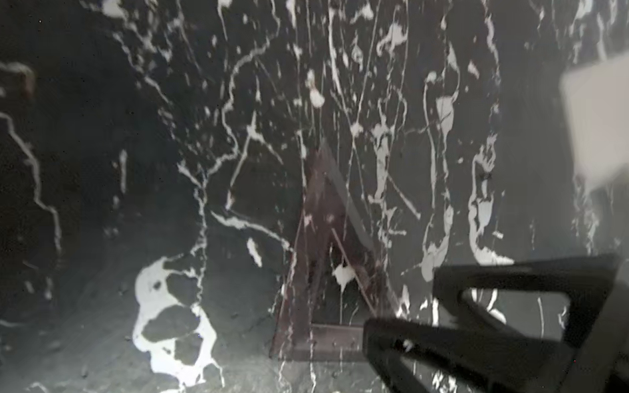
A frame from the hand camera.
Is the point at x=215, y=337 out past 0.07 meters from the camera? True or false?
True.
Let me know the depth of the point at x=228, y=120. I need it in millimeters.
I'd say 173 millimeters.
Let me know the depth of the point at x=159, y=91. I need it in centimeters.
I'd say 16.2 centimeters.
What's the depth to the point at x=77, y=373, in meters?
Depth: 0.152 meters.
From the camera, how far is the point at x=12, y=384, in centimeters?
About 14.5 centimeters.
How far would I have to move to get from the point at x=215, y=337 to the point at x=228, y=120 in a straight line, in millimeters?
The distance is about 74 millimeters.
